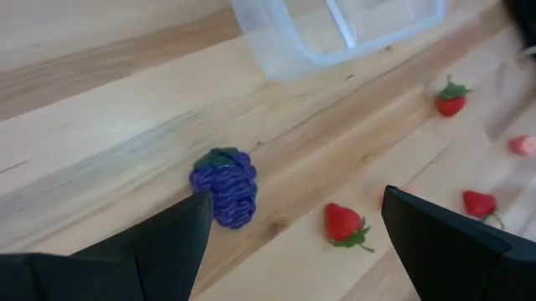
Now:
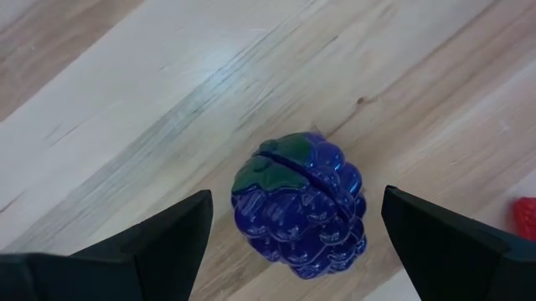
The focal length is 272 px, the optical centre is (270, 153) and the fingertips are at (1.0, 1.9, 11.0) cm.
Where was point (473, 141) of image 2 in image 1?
[312, 171]
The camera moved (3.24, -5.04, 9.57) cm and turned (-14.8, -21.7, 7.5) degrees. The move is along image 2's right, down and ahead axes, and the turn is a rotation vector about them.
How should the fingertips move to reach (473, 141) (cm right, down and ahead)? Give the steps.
In image 1: (312, 171)
Lens distortion: small
Without the rotation = (312, 171) rotated by (14.8, 21.7, -7.5) degrees = (430, 82)
Disparity in y = 82 − 141 = -59 px
Pixels from centre = 82 − 153 = -71 px
Depth = (focal length × move down − pixels from centre × move ahead) ÷ disparity = (272 × (-5.04) − (-71) × 9.57) ÷ (-59) = (-1370.88 − (-679.47)) ÷ (-59) = -691.41 ÷ (-59) = 11.7 cm
Right of the camera = (x − centre x) × depth ÷ focal length = (473 − 270) × 11.7 ÷ 272 = 8.7 cm
Down from the camera = (y − centre y) × depth ÷ focal length = (141 − 153) × 11.7 ÷ 272 = -0.5 cm
Offset = (right, down, depth) − fingertips = (8.7, -0.5, 11.7) − (1.0, 1.9, 11.0) = (7.7, -2.4, 0.7) cm
Between the fingers? no
